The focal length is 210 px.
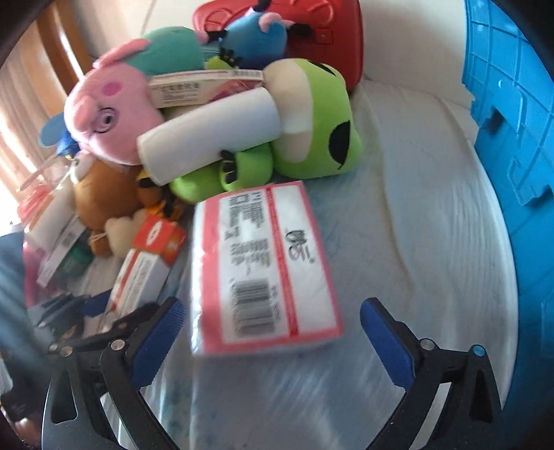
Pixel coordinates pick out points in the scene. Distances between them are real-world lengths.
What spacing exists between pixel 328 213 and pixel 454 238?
16.2 centimetres

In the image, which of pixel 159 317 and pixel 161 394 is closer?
pixel 159 317

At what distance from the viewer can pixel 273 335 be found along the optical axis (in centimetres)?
12.0

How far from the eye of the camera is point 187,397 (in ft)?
0.488

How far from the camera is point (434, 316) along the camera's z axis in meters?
0.152

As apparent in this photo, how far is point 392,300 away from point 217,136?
0.704ft

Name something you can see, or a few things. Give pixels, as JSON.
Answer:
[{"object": "blue crate", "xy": [512, 103]}, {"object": "pink-and-white tissue pack", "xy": [266, 262]}, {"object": "red bag", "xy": [329, 31]}]

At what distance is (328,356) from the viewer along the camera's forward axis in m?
0.157

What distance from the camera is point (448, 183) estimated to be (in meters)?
0.225

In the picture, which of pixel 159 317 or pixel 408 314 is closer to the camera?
pixel 159 317

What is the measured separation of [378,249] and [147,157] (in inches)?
9.17

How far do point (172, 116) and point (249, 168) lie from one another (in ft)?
0.329

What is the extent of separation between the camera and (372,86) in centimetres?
38.7

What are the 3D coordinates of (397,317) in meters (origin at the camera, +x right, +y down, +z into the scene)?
(0.115, 0.076, 0.161)

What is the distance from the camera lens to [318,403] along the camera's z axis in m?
0.136

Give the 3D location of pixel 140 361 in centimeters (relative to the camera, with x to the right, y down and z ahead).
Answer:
(-5.1, 4.9, 6.0)

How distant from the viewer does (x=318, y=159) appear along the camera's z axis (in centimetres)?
20.0
